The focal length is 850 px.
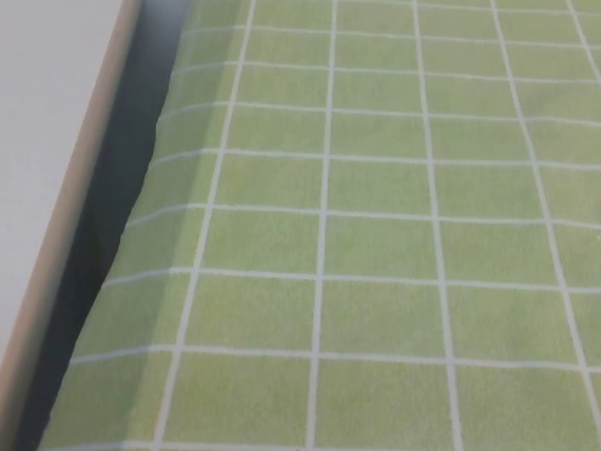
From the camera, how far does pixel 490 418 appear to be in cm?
29.4

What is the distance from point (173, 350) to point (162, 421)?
32 mm

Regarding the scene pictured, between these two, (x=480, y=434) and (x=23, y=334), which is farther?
(x=23, y=334)

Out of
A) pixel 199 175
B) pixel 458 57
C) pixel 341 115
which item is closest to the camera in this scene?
pixel 199 175

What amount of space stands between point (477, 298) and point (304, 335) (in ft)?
0.235

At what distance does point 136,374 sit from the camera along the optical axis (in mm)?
310

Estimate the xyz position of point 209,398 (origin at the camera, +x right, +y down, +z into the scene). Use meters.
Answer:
(-0.031, 0.060, 0.301)

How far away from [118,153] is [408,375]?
13.13 inches

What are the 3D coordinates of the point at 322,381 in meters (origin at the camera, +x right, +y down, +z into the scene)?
(0.008, 0.056, 0.306)

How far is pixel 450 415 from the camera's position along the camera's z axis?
0.295 m

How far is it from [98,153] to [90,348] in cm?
15.4

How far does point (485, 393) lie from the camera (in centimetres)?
30.3

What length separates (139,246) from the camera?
36.3 centimetres

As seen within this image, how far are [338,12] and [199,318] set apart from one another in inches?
10.45

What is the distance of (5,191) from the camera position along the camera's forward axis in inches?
15.51

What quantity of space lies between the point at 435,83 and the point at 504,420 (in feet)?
0.731

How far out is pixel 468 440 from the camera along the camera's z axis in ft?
0.944

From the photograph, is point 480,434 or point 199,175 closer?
point 480,434

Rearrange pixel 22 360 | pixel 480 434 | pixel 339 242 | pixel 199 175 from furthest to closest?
pixel 199 175
pixel 339 242
pixel 22 360
pixel 480 434

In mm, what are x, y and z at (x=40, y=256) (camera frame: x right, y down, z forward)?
(-106, 13, 363)

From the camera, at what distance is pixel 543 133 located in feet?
1.398

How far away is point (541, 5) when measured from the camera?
535mm

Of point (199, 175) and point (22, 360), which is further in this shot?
point (199, 175)
